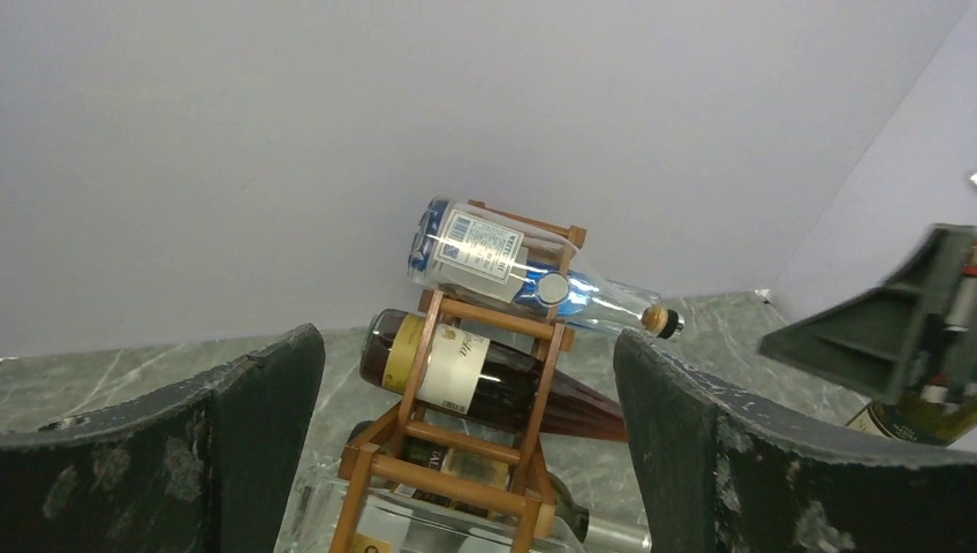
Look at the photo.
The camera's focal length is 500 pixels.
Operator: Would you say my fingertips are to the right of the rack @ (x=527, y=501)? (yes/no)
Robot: no
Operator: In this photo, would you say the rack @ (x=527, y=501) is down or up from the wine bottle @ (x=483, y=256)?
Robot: down
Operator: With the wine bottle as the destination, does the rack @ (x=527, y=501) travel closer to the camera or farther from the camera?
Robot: farther
